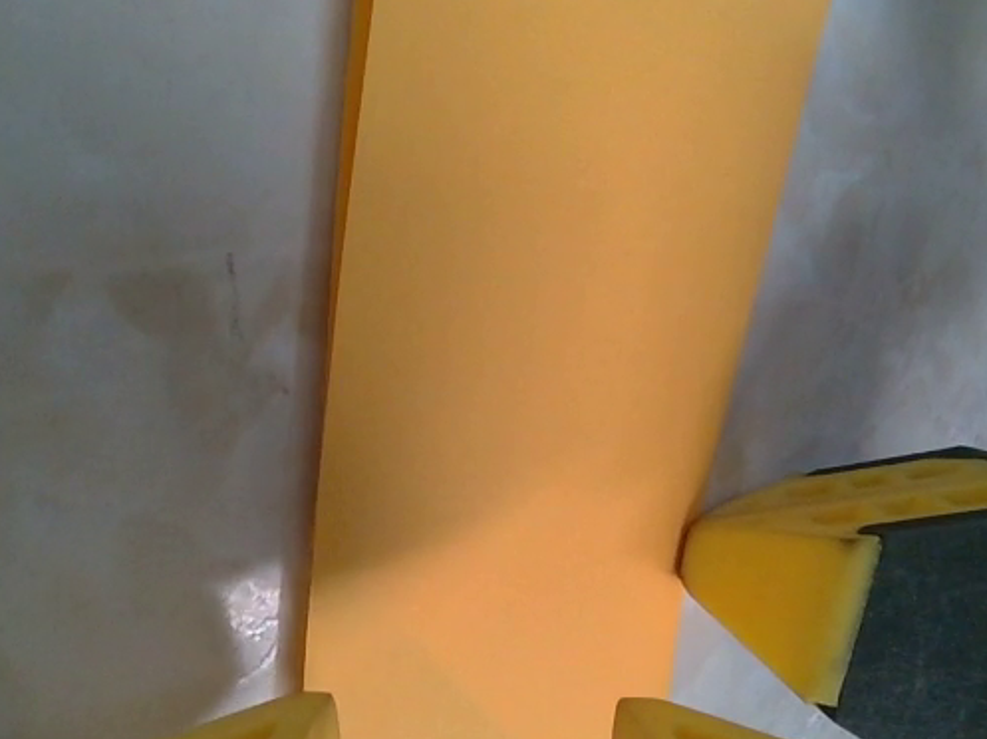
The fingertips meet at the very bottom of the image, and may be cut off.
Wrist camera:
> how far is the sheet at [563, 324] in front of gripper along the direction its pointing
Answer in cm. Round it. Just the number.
5
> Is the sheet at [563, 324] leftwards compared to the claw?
No.
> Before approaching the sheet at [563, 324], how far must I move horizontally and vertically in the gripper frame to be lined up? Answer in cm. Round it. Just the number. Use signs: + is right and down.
[1, -4]
